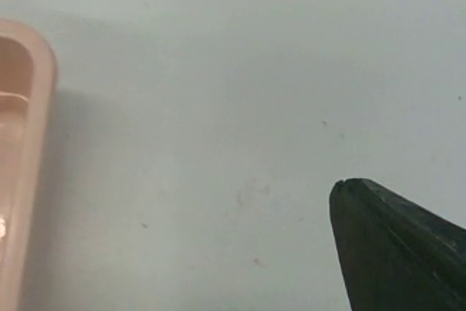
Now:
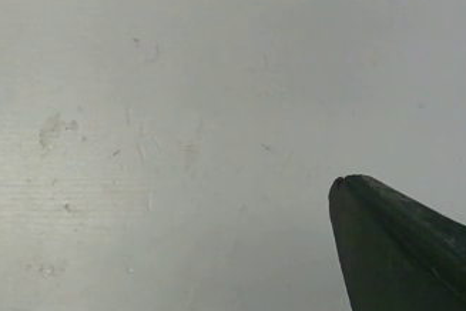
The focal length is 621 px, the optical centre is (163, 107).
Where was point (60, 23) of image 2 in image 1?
[259, 97]
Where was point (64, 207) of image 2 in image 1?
[254, 261]
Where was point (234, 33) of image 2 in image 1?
[403, 127]
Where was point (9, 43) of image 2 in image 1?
[214, 109]
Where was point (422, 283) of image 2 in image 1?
on the gripper
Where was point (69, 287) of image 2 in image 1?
out of view
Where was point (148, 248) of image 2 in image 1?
[323, 307]
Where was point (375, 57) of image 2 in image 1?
out of view
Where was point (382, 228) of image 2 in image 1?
on the gripper
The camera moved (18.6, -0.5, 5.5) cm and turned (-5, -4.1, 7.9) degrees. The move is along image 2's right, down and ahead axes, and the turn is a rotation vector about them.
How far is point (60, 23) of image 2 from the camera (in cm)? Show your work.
In image 1: (259, 97)
Lens distortion: small
With the camera's turn undone = (259, 97) rotated by (5, 4.1, -7.9) degrees = (300, 26)
Disparity in x = 300 - 60 = 240 px
Pixels from centre = 300 - 163 = 137 px
Depth = (focal length · move right - pixels from centre · move ahead) / disparity = (621 · 18.6 - 137 · 5.5) / 240 = (11550.6 - 753.5) / 240 = 10797.1 / 240 = 45.0 cm
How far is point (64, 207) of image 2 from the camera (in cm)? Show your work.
In image 1: (254, 261)
Lens distortion: small
With the camera's turn undone = (254, 261) rotated by (5, 4.1, -7.9) degrees = (315, 190)
Disparity in x = 315 - 64 = 251 px
Pixels from centre = 315 - 163 = 152 px
Depth = (focal length · move right - pixels from centre · move ahead) / disparity = (621 · 18.6 - 152 · 5.5) / 251 = (11550.6 - 836) / 251 = 10714.6 / 251 = 42.7 cm
